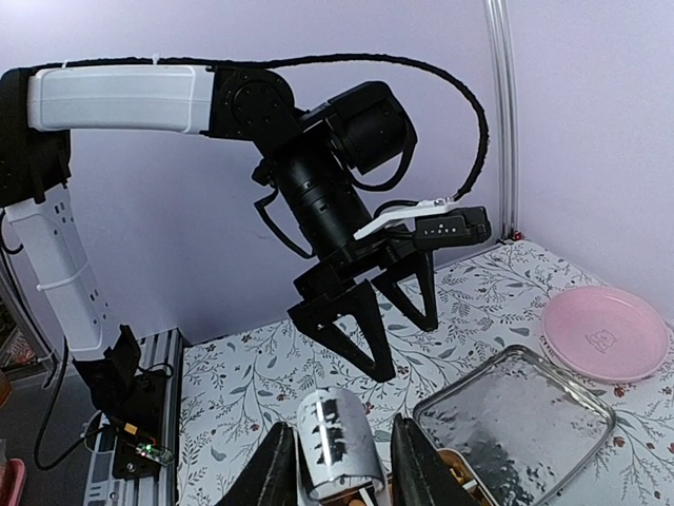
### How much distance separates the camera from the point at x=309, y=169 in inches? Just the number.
11.2

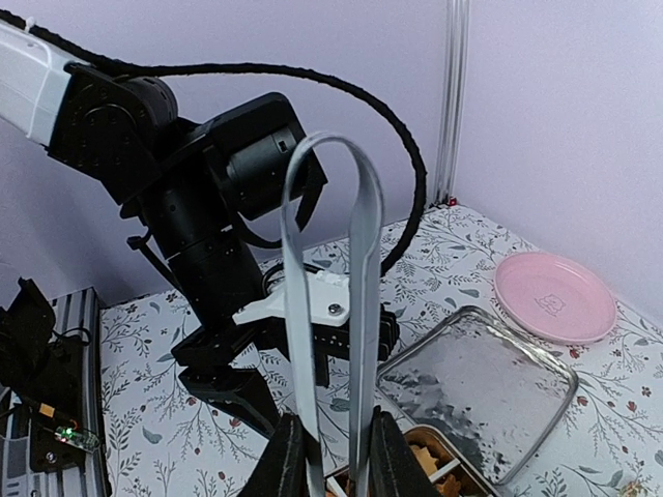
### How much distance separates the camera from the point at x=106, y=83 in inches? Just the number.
5.9

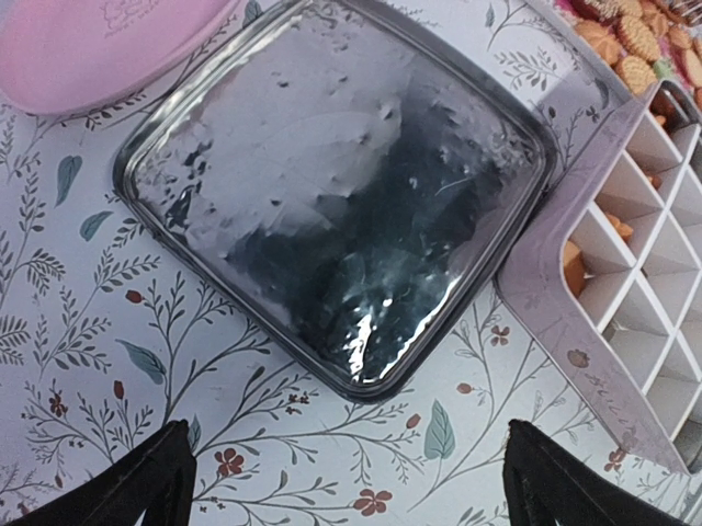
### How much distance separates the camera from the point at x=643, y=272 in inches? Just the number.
7.3

